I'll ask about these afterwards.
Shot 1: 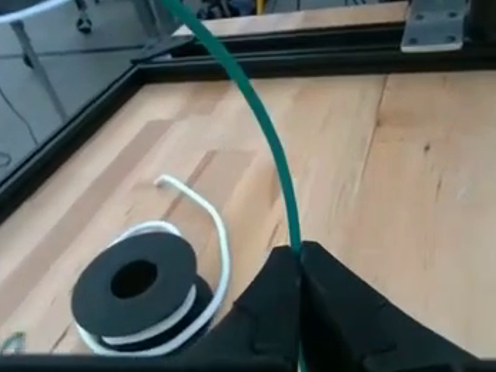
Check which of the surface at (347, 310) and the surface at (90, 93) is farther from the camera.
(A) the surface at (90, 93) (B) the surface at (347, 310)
(A)

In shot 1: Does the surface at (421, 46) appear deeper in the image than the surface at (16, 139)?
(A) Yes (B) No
(B)

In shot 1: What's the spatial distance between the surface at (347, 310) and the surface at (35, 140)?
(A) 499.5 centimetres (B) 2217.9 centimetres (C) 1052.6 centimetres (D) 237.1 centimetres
(D)

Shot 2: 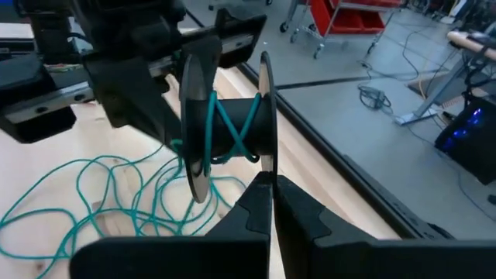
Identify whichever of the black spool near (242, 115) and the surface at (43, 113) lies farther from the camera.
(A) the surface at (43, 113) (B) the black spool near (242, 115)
(A)

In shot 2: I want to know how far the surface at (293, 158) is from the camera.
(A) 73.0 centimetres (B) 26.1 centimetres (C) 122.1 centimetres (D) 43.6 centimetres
(D)

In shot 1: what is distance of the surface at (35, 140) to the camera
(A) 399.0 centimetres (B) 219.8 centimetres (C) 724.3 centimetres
(B)

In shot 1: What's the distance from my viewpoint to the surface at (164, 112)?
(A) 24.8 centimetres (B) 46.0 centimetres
(B)

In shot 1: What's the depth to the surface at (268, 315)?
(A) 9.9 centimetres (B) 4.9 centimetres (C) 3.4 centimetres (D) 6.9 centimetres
(D)

